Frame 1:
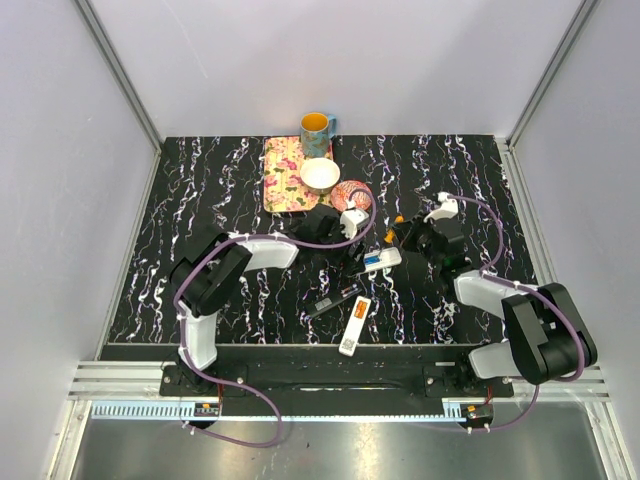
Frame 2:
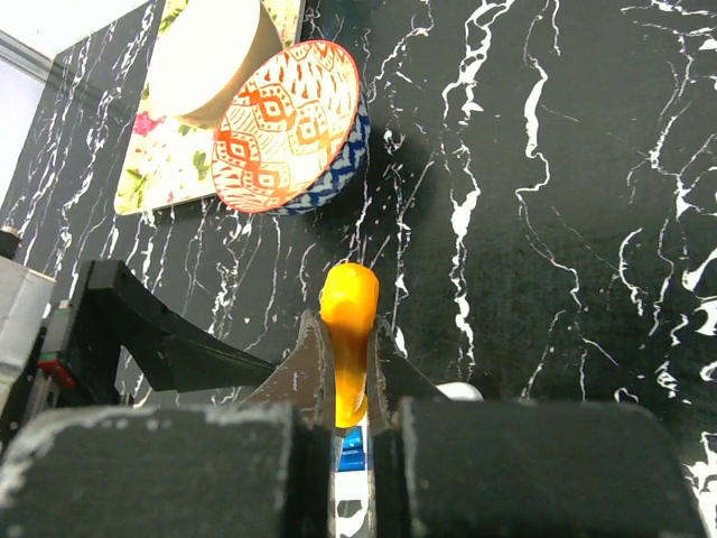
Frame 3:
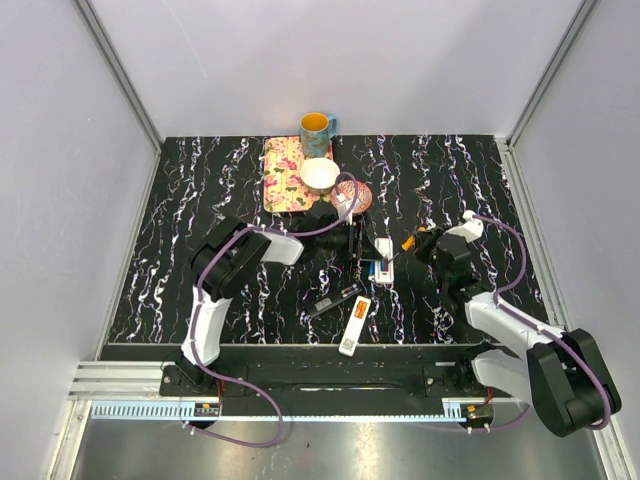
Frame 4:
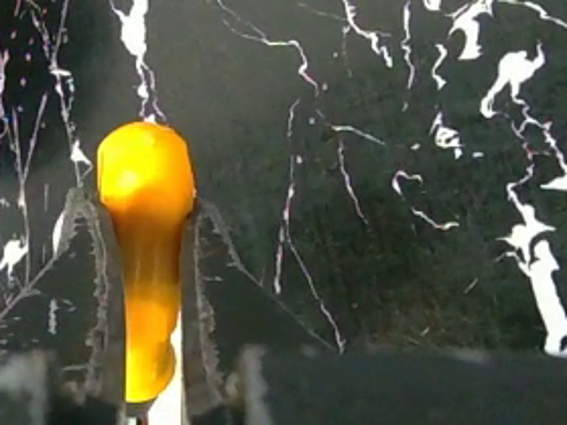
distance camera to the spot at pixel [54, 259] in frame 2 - 0.509 m.
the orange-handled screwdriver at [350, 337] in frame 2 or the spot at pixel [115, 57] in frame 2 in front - The orange-handled screwdriver at [350, 337] in frame 2.
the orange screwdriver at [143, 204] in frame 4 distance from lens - 0.127 m.
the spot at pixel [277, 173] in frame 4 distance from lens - 0.256 m.
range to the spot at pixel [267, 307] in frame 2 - 0.308 m.
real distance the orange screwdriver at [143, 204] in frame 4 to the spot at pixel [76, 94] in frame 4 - 0.185 m.
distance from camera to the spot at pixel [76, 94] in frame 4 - 0.297 m.
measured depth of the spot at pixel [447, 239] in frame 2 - 0.250 m.
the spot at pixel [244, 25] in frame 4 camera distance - 0.269 m.
